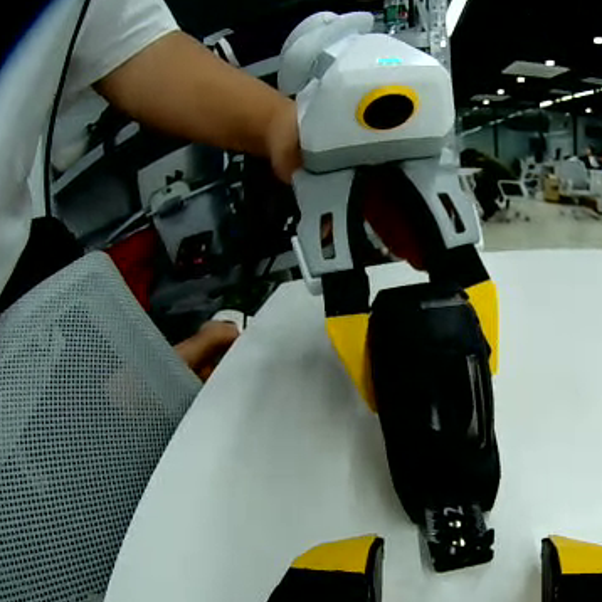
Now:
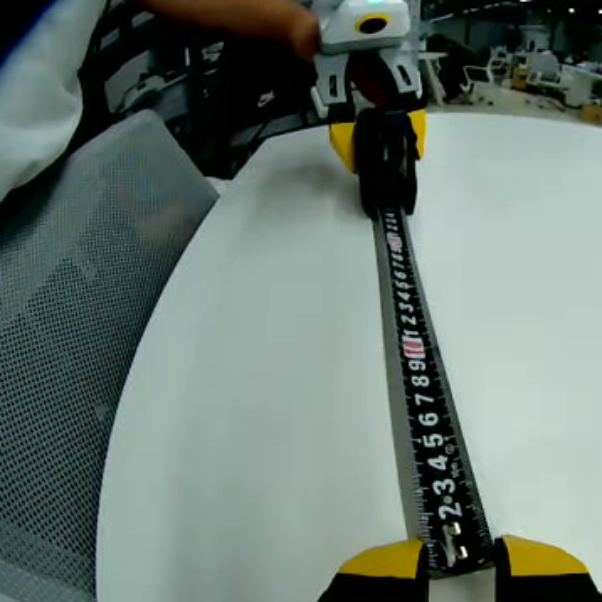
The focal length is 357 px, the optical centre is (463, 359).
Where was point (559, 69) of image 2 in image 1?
[587, 176]
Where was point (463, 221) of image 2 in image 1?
hidden
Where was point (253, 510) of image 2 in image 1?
out of view
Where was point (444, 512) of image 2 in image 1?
out of view
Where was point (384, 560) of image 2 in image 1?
on the gripper
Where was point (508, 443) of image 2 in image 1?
out of view
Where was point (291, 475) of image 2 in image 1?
out of view
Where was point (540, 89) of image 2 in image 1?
[573, 199]
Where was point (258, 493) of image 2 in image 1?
out of view
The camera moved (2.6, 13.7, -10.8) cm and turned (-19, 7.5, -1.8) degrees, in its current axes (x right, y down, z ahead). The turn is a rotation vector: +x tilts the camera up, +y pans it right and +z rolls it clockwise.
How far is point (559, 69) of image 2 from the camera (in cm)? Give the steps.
Same point in image 1: (587, 176)
Lens distortion: too large to triangulate
Estimated depth ≈ 343.8 cm
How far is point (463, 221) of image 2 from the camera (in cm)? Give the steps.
Same point in image 1: hidden, so can't triangulate
Estimated depth ≈ 26.5 cm
